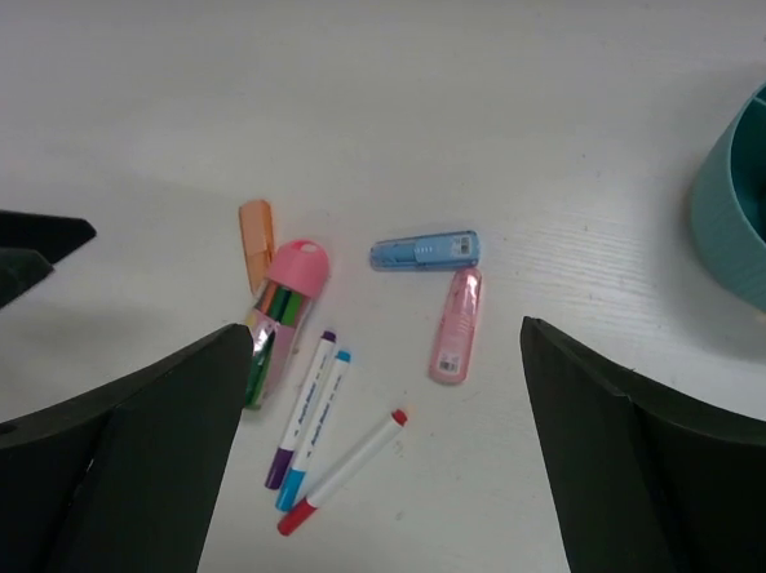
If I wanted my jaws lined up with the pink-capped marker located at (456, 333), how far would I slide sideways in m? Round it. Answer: Right by 0.04 m
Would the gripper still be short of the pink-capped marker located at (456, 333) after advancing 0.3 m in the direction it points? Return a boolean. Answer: False
